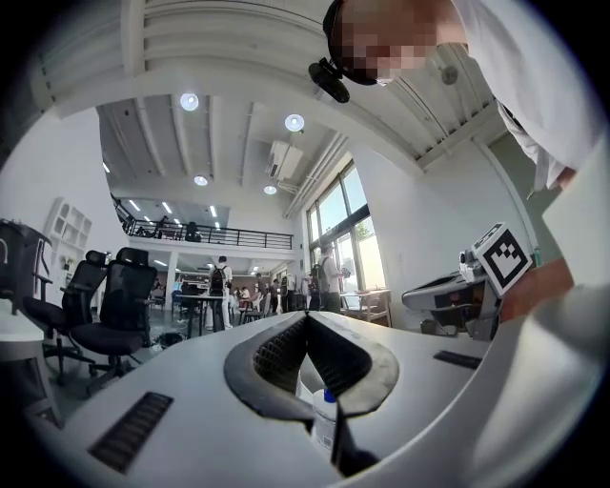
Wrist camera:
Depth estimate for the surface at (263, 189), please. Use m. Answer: 7.479 m
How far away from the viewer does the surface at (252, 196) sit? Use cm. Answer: 723.5 cm
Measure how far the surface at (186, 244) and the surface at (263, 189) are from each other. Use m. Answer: 4.720 m
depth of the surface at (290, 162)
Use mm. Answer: 5046 mm
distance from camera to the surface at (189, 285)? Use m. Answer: 4.328 m
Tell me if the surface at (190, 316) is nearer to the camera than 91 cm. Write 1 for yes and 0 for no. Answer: 0
